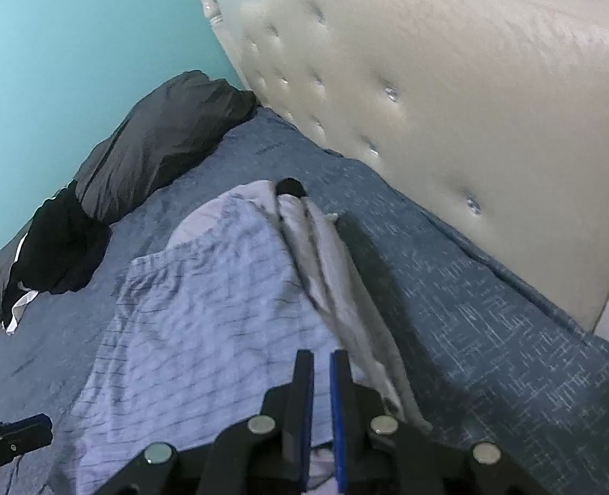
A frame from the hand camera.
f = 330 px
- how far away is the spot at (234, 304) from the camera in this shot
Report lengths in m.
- 0.211 metres
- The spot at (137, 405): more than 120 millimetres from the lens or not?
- Yep
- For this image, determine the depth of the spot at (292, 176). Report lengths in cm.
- 60.2 centimetres
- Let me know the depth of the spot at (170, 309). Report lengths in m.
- 0.250 metres
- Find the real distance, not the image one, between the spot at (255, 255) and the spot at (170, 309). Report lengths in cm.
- 8.6 centimetres
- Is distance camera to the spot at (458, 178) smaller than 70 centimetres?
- Yep
